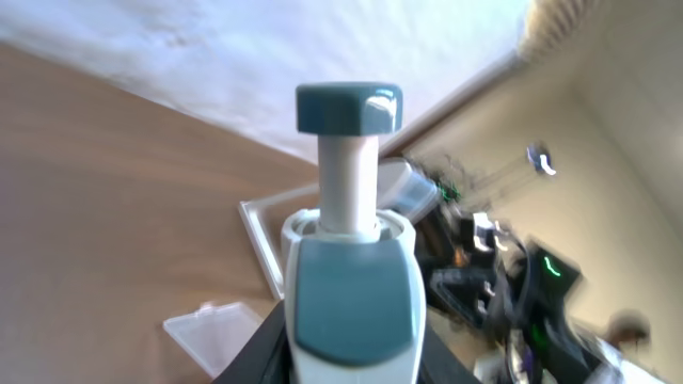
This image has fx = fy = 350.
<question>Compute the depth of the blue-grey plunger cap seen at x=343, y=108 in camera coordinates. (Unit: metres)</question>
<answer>0.067</answer>
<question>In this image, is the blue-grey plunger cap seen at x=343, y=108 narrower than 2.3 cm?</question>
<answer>yep</answer>
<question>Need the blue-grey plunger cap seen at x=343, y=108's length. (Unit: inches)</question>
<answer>0.8</answer>
